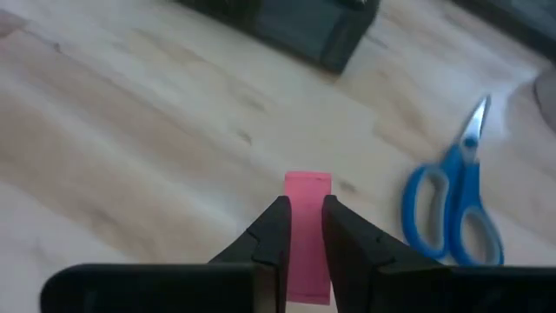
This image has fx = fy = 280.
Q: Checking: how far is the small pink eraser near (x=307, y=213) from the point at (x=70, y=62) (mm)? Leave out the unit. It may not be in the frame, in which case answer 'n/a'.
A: 179
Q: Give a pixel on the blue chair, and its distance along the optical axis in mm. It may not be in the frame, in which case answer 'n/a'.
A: n/a
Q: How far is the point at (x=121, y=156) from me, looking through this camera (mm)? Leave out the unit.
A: 160
